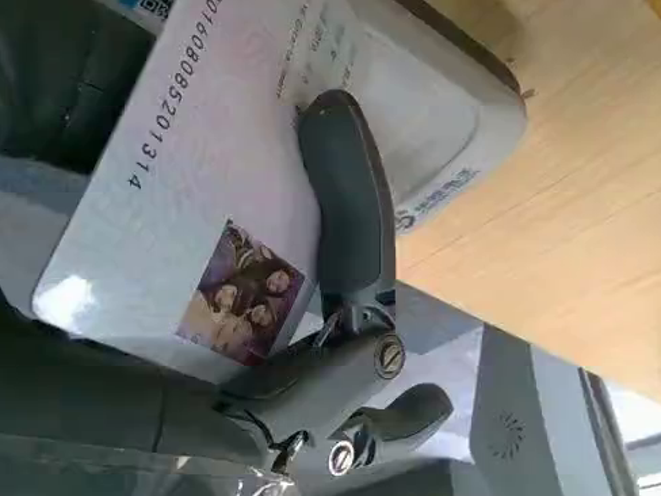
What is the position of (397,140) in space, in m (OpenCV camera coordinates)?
(0.019, -0.030, 0.163)

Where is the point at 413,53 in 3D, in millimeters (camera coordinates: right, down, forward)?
(20, -47, 141)

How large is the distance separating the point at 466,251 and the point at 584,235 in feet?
0.169

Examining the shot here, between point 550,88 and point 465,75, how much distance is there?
4.7cm

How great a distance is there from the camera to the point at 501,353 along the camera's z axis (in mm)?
1367

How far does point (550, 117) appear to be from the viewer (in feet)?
0.628

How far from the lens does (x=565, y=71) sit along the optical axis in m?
0.175

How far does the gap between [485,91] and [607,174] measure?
90mm

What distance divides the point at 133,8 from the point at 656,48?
0.147 metres

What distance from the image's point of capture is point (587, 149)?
20.6 centimetres

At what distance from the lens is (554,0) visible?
0.155 metres

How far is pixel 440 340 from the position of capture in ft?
7.071

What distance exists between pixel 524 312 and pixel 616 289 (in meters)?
0.047

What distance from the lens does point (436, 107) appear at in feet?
0.504

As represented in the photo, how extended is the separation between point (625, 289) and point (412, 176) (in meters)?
0.176

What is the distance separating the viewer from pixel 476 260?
260 mm

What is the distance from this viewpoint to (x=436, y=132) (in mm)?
161

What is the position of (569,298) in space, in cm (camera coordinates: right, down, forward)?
(12.3, 2.6, 29.7)
